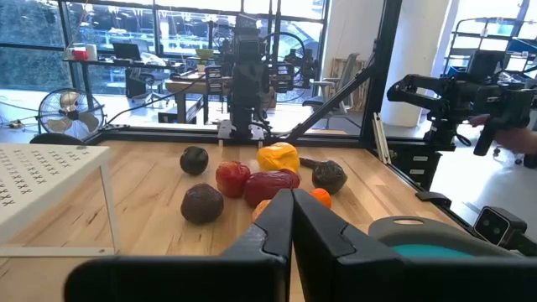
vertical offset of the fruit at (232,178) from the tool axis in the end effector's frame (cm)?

down by 14.1 cm

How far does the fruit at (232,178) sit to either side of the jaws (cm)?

left by 7.5 cm

